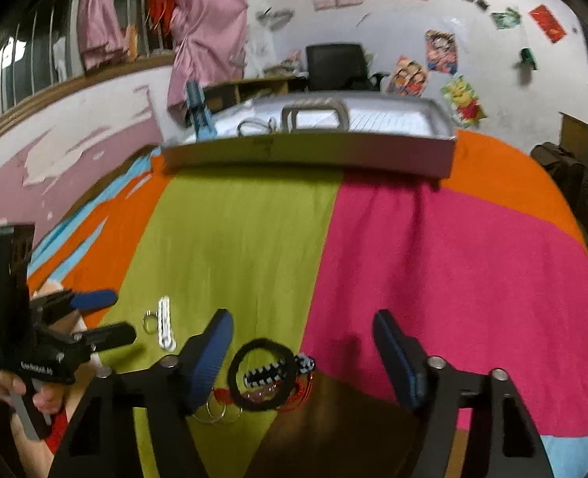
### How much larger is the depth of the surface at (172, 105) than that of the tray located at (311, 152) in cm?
81 cm

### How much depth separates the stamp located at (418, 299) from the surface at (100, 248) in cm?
Not in frame

